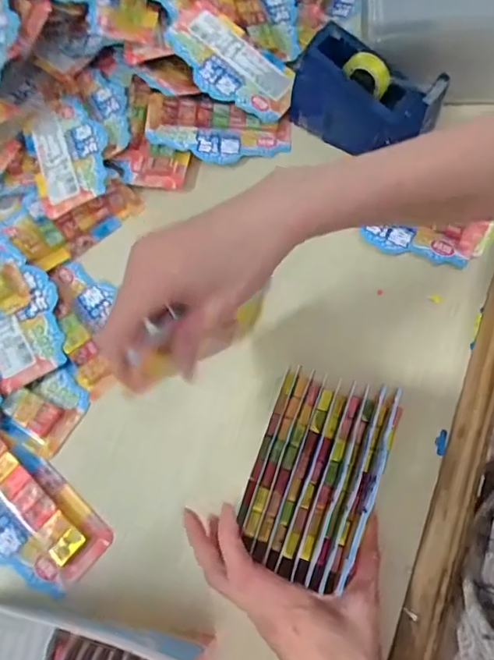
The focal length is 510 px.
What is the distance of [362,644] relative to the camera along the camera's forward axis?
310mm

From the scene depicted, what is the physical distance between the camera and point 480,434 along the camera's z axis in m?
0.383

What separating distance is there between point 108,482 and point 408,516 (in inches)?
9.29

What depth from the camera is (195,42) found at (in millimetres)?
516

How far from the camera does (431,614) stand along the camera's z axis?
342mm

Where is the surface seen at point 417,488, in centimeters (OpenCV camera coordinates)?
(13.0, 12.1, 38.5)

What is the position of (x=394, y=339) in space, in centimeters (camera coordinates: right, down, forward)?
(12.7, 0.8, 43.7)

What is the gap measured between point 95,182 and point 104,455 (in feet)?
0.825

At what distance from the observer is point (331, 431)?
36.8 cm

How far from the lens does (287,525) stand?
13.68 inches

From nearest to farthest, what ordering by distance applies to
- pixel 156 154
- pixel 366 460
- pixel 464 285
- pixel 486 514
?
pixel 366 460
pixel 486 514
pixel 464 285
pixel 156 154

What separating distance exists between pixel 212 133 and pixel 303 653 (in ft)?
1.478

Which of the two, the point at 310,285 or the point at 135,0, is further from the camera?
the point at 135,0

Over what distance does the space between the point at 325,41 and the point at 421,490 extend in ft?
1.279

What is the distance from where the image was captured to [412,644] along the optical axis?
336 mm

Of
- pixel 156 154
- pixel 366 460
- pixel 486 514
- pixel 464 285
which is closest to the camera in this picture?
pixel 366 460

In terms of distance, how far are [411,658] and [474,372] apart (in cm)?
20.9

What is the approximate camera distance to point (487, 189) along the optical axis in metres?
0.295

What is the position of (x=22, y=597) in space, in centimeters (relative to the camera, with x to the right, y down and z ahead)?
(-16.7, 19.8, 37.5)

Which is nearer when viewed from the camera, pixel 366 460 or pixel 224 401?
pixel 366 460

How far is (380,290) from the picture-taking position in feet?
1.464

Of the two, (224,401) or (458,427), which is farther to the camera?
(224,401)

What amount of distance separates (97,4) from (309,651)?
607 mm
